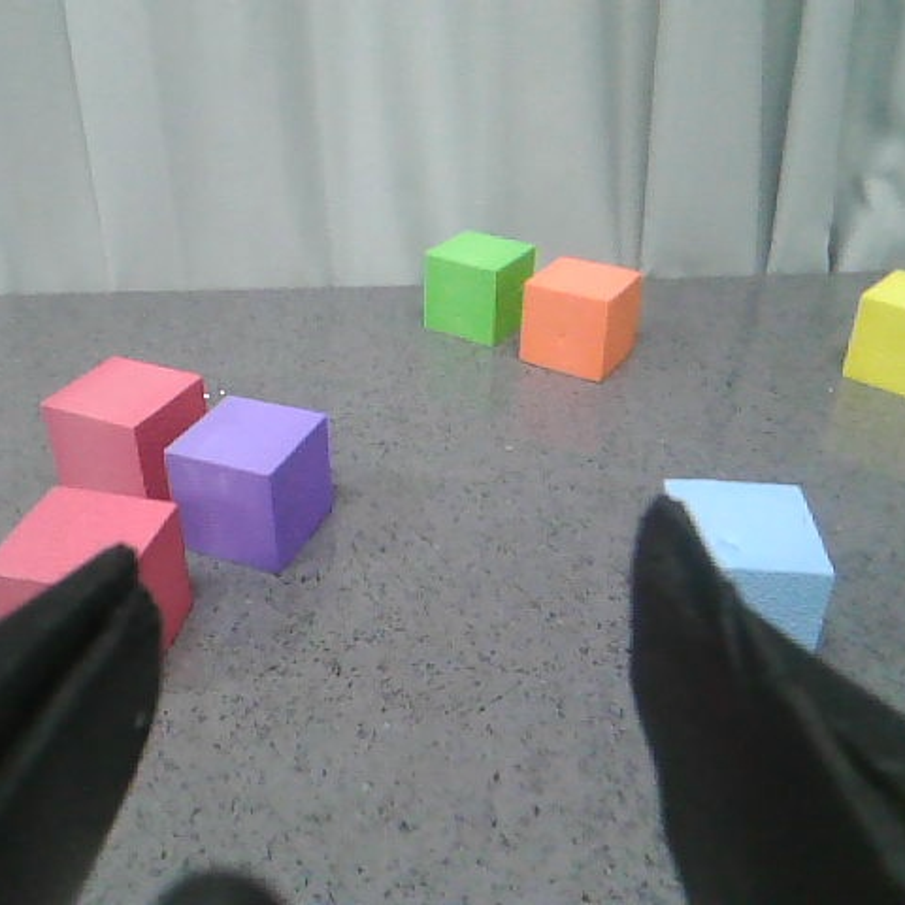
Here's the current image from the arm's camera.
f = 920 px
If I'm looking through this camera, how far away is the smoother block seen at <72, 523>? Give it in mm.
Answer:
About 400 millimetres.
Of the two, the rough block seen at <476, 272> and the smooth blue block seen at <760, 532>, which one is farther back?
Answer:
The rough block.
